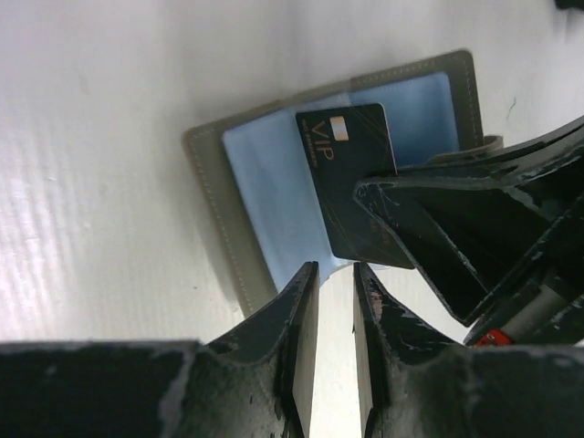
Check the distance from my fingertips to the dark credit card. The Euclidean distance from the gripper fingertips to the dark credit card is 69 millimeters.
